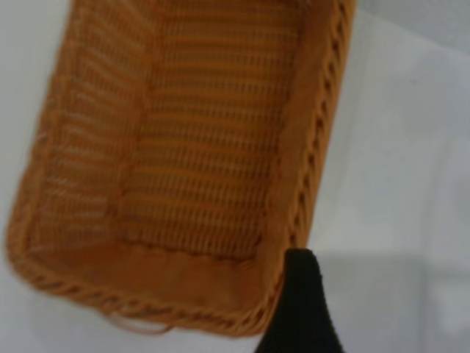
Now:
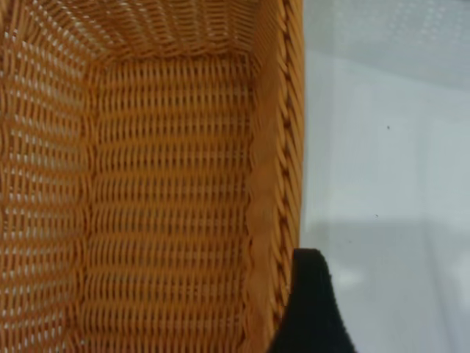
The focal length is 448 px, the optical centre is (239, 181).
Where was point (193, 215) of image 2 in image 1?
[232, 134]
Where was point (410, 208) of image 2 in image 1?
[424, 153]
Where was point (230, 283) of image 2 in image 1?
[256, 195]
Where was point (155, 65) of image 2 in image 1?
[219, 0]
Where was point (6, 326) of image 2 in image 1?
[63, 193]
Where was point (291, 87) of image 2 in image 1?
[343, 18]
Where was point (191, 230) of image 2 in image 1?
[229, 146]
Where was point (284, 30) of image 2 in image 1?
out of view
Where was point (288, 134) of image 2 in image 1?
[334, 57]
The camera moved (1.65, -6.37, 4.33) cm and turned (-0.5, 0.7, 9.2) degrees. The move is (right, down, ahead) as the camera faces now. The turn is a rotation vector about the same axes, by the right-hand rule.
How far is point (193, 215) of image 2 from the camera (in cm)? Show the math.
Match in image 1: (232, 134)
Lens distortion: small
Corrected for the turn = (232, 134) rotated by (0.5, -0.7, -9.2) degrees = (219, 132)
Disparity in y = 132 − 215 = -83 px
Pixels from centre = 132 − 181 = -49 px
Depth = (focal length × move down − pixels from centre × move ahead) / disparity = (448 × (-6.37) − (-49) × 4.33) / (-83) = (-2853.76 − (-212.17)) / (-83) = -2641.59 / (-83) = 31.8 cm
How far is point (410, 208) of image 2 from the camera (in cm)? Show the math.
Match in image 1: (424, 153)
Lens distortion: small
Corrected for the turn = (424, 153) rotated by (0.5, -0.7, -9.2) degrees = (411, 121)
Disparity in y = 121 − 208 = -87 px
Pixels from centre = 121 − 181 = -60 px
Depth = (focal length × move down − pixels from centre × move ahead) / disparity = (448 × (-6.37) − (-60) × 4.33) / (-87) = (-2853.76 − (-259.8)) / (-87) = -2593.96 / (-87) = 29.8 cm
